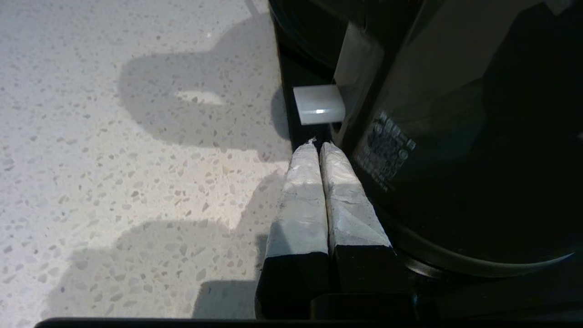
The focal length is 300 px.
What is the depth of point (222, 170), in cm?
16.9
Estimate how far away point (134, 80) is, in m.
0.20
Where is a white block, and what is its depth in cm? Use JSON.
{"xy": [319, 105], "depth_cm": 12.1}
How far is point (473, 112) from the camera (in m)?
0.08
